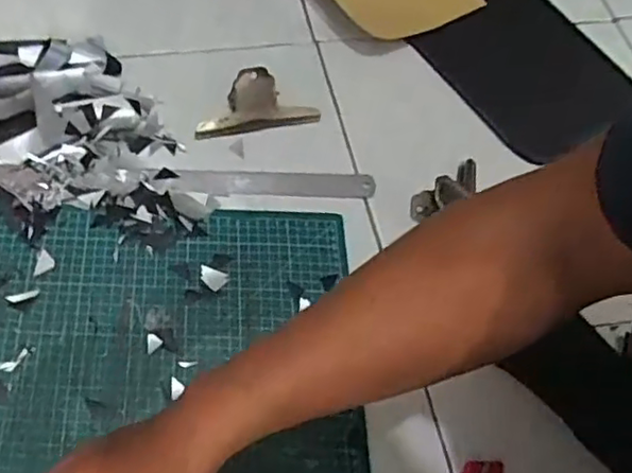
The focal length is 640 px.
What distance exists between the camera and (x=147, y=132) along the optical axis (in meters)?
0.686

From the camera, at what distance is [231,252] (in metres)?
0.630

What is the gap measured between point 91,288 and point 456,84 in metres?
0.493

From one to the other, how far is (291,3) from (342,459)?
1.835 ft

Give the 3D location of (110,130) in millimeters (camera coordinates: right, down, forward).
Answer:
(-224, -115, 675)

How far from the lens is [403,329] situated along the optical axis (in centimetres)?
36.0

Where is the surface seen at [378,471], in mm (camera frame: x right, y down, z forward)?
(50, 201, 555)

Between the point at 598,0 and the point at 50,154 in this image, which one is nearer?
the point at 50,154

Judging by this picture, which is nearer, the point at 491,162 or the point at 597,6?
the point at 491,162

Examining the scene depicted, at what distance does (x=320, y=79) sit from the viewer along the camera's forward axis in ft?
2.506

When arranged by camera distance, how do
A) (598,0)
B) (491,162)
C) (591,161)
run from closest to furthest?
(591,161) < (491,162) < (598,0)

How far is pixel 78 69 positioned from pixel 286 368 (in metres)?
0.502

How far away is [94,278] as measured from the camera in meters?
0.588

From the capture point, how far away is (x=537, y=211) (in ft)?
1.094

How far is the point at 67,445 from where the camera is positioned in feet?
1.674

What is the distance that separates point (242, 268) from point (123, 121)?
0.712 feet

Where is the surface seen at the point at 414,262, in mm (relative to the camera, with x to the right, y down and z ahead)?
(51, 15, 362)

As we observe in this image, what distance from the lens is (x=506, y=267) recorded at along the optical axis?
345 millimetres

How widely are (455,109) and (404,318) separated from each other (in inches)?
19.31

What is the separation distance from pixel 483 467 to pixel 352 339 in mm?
281

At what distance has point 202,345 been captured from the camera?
0.577 m

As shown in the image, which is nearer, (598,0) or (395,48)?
(395,48)

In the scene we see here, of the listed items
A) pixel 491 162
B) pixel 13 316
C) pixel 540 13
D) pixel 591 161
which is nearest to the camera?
pixel 591 161
